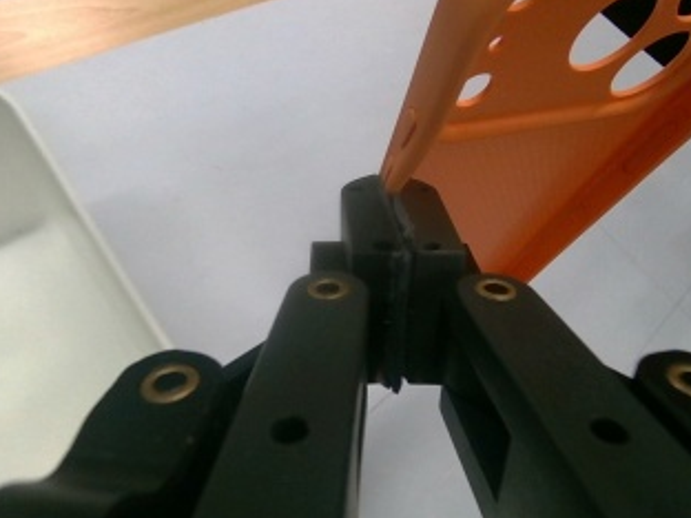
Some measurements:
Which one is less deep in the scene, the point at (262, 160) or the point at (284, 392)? the point at (284, 392)
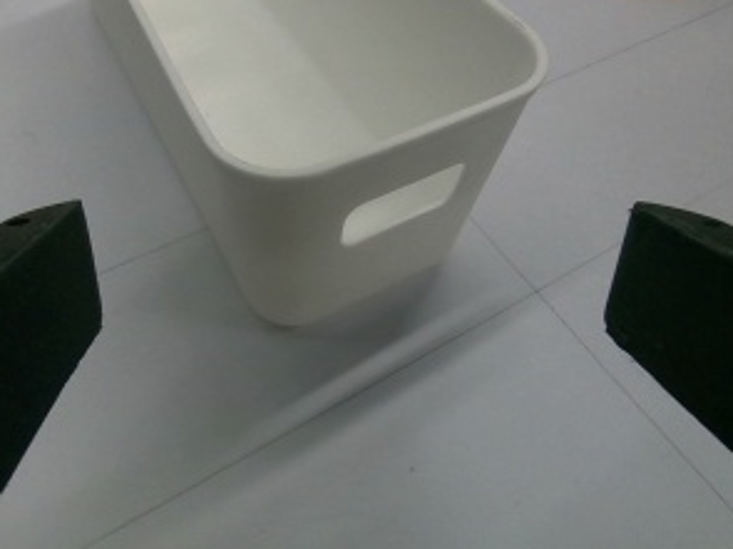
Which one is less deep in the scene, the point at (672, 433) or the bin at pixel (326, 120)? the point at (672, 433)
